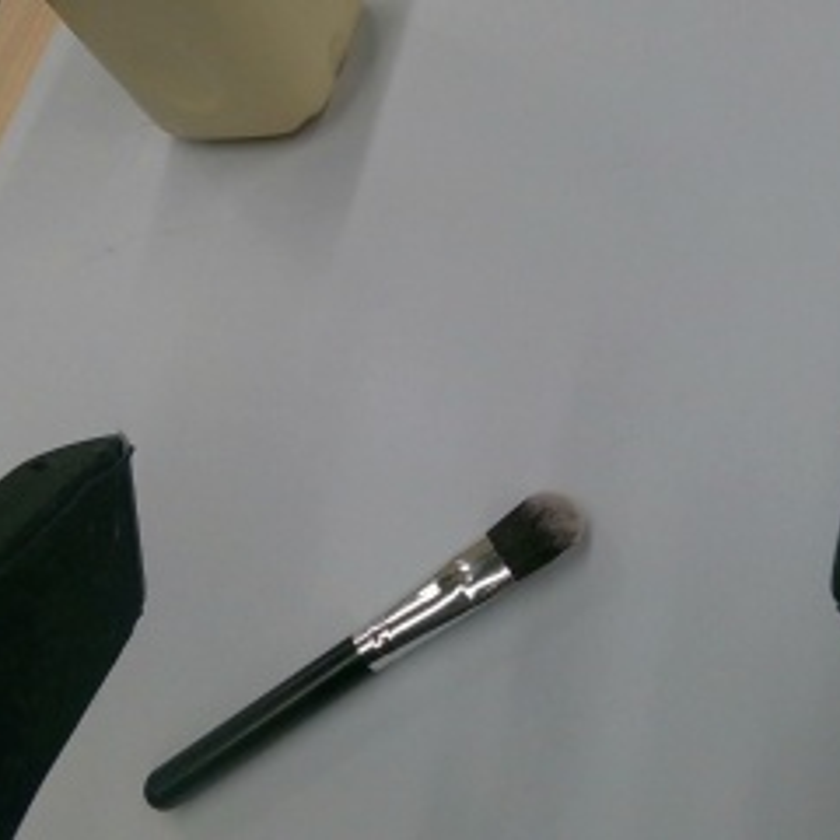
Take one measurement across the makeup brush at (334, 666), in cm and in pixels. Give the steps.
True size ≈ 14.2 cm
Endpoints: (144, 793), (572, 508)
Apparent size = √((572 − 144)² + (793 − 508)²) = 514 px
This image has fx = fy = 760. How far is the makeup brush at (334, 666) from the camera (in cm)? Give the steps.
Distance = focal length × true size ÷ apparent size = 760 × 14.2 ÷ 514 = 21.0 cm
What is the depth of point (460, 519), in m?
0.22
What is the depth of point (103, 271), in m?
0.31
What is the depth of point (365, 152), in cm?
28.1
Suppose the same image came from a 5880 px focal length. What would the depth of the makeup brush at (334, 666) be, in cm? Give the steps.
Distance = focal length × true size ÷ apparent size = 5880 × 14.2 ÷ 514 = 162.4 cm
